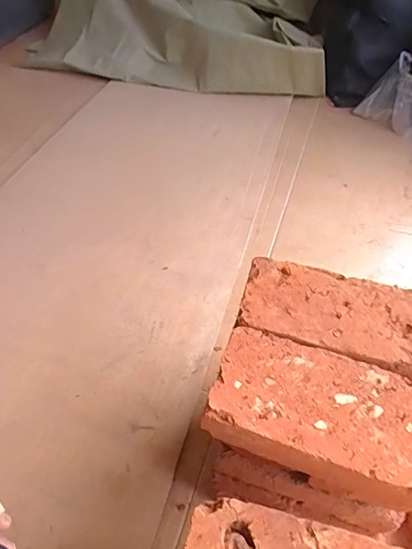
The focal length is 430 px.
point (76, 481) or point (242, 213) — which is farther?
point (242, 213)

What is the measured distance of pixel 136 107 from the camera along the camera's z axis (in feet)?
4.13

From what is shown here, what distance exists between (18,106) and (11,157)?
11.01 inches

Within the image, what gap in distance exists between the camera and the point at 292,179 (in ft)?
3.37

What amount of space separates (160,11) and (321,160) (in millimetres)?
700

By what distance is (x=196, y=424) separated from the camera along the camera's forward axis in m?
0.61

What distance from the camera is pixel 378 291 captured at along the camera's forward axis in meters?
0.46

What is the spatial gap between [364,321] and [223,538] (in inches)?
9.61

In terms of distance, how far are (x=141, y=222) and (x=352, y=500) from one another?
66.8 cm

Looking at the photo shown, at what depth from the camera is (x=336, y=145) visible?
113.4 cm

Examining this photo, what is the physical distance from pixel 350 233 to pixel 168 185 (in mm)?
421

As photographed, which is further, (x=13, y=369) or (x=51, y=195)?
(x=51, y=195)

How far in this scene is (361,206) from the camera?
3.165 ft

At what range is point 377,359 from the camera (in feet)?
1.35

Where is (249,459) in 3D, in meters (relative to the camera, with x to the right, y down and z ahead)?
(0.045, 0.194, 0.448)

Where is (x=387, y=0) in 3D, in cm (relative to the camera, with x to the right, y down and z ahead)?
(45.7, -69.0, 113.1)

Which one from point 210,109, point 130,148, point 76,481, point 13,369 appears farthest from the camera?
point 210,109

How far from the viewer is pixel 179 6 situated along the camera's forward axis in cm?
130.2

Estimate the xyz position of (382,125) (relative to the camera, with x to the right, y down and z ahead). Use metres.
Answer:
(0.476, -0.401, 1.201)

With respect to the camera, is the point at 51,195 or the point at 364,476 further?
the point at 51,195

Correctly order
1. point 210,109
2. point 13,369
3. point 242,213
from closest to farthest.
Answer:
point 13,369
point 242,213
point 210,109

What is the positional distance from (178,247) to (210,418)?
0.53 metres

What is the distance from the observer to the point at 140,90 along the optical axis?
4.401 feet
